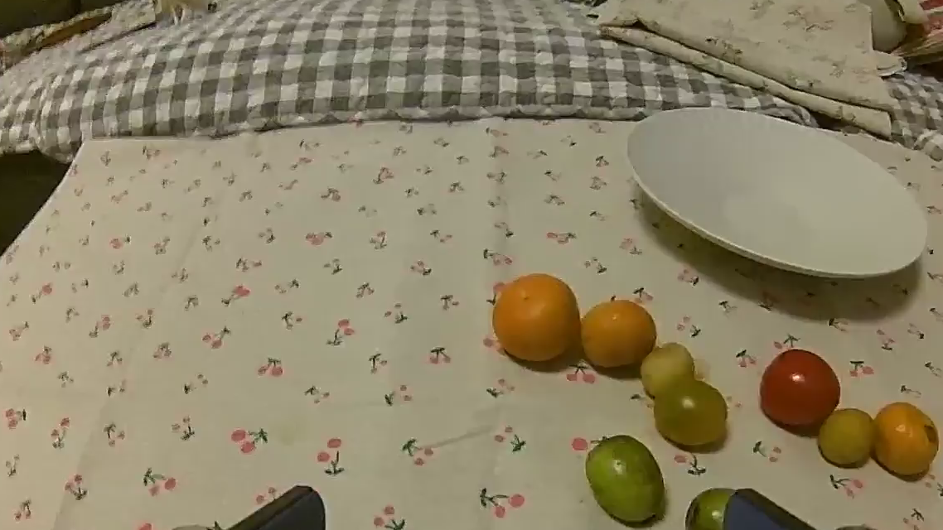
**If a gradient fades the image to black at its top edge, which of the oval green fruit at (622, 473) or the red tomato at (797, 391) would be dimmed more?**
the red tomato

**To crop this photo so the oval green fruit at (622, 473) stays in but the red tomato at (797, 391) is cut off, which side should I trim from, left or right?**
right

